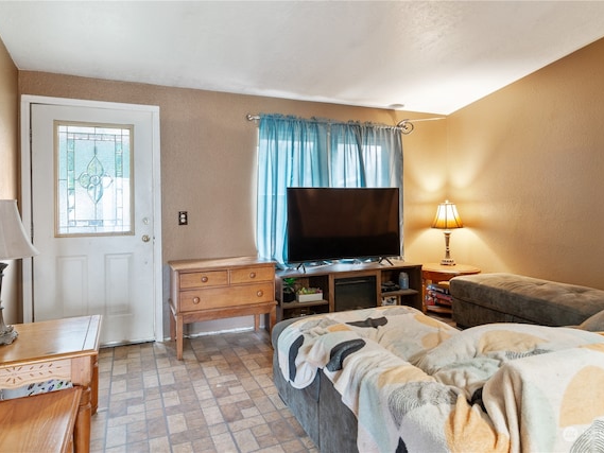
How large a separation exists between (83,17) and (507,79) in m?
3.52

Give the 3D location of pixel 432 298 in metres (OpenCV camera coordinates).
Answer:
(1.46, 0.80, 4.12)

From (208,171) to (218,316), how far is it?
1369mm

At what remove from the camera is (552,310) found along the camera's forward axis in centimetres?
273

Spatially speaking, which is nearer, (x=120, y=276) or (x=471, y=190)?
(x=120, y=276)

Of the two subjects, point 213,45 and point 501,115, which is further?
point 501,115

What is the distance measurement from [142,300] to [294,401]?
6.34ft

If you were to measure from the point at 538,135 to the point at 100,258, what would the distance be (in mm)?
4119

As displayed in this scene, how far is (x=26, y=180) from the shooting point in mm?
2972

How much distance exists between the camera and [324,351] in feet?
5.17

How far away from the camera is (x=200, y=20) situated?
232 cm

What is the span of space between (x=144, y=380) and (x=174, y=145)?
199 cm

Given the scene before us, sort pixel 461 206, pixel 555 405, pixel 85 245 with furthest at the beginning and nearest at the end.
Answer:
pixel 461 206, pixel 85 245, pixel 555 405

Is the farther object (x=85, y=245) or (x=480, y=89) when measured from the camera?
(x=480, y=89)

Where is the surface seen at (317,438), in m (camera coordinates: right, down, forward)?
(0.08, 1.01, 1.75)

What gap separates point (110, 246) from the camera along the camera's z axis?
322 centimetres

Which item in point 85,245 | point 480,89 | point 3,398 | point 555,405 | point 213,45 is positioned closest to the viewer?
point 555,405

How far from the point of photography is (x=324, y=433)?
5.47ft

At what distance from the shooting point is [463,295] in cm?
346

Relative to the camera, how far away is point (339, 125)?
157 inches

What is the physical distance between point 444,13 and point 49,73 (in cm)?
306

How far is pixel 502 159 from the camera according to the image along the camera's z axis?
384cm

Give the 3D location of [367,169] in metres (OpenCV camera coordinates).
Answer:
(0.74, -0.64, 4.13)
